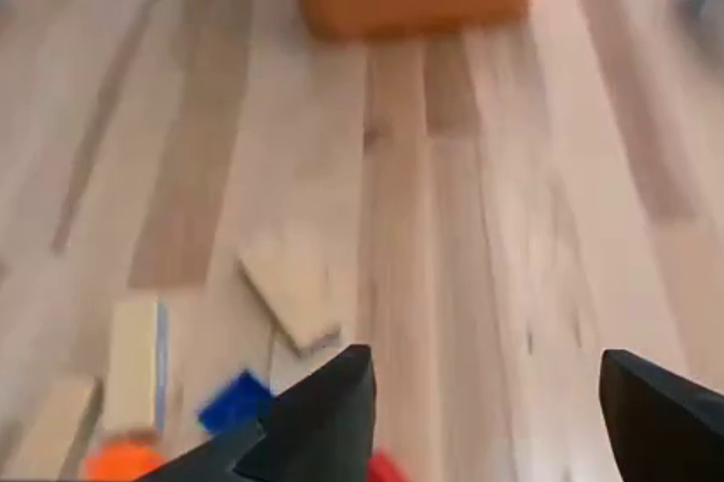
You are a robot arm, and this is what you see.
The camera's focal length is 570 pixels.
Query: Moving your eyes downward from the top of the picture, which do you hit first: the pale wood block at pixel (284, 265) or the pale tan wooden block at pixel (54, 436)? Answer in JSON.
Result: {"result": "the pale wood block"}
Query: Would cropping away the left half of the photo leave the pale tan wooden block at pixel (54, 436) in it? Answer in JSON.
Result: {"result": "no"}
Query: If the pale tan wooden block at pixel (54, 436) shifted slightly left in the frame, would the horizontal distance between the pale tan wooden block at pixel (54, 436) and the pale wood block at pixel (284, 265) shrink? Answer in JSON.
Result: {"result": "no"}
